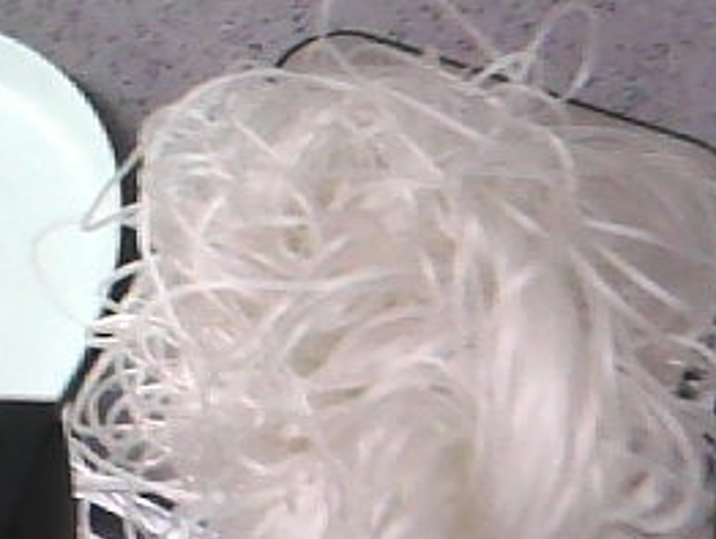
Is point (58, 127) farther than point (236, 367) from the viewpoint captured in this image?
Yes

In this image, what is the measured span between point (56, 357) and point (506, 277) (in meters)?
0.16

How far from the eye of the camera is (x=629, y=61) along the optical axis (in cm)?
40.7

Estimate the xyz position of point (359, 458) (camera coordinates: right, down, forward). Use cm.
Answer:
(0.0, 3.5, 25.4)

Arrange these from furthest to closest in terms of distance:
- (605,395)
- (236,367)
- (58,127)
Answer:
(58,127)
(236,367)
(605,395)

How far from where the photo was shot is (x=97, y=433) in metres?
0.33

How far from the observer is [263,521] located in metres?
0.26

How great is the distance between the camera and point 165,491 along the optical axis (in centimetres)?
31.4

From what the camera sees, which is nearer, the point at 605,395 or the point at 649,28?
the point at 605,395

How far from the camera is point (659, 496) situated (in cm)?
26.5

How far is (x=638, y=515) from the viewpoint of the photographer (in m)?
0.26

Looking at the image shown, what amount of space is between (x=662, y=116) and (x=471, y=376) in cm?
17.1

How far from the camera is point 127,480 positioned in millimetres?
324

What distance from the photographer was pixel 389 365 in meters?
0.26

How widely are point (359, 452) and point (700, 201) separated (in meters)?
0.13

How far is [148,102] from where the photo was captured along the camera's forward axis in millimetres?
422

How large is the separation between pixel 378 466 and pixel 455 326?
0.095 feet

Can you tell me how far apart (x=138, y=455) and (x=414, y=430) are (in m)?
0.10

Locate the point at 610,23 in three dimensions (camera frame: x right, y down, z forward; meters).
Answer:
(0.079, -0.077, 0.414)

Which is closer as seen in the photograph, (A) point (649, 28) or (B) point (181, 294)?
(B) point (181, 294)

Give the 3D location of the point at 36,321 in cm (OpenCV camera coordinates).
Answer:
(-8.9, 1.4, 37.8)

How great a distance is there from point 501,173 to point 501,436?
0.05m

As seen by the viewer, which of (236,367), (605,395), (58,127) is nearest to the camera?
(605,395)
